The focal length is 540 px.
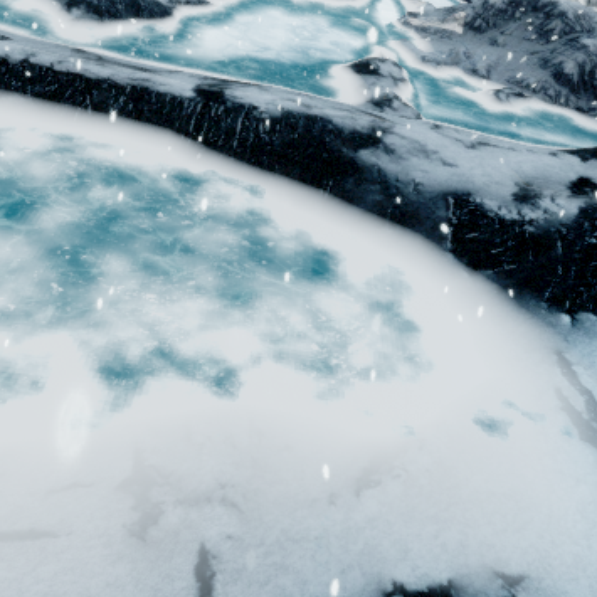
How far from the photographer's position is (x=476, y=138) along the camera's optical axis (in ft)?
28.9

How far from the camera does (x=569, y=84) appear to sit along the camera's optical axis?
12.1 meters

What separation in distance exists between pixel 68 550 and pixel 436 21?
14.9 meters

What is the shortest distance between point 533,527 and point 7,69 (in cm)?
802

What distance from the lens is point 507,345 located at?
5.46 meters

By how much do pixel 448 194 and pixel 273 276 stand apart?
2763 millimetres

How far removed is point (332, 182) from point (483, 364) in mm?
3099

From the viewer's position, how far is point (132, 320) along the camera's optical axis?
16.3 ft

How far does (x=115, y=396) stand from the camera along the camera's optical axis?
425 centimetres

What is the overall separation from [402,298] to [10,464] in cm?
397

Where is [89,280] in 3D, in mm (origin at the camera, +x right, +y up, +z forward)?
(-1993, 151, 5297)

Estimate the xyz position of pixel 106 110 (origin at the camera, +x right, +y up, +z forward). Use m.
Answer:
(-2.45, 2.38, 7.29)

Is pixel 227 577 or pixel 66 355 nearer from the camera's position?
pixel 227 577

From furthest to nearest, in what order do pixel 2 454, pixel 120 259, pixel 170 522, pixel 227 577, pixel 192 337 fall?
pixel 120 259 → pixel 192 337 → pixel 2 454 → pixel 170 522 → pixel 227 577

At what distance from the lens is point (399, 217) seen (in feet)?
22.1

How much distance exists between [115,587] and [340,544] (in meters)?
1.40

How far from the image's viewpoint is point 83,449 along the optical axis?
3.78m

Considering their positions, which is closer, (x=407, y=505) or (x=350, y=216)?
(x=407, y=505)

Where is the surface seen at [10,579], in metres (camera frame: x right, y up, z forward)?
(-1.63, -1.60, 3.00)

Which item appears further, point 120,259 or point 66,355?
point 120,259

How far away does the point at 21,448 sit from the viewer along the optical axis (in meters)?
3.73

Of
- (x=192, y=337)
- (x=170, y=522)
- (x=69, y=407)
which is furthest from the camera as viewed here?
(x=192, y=337)

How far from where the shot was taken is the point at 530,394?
4990 mm
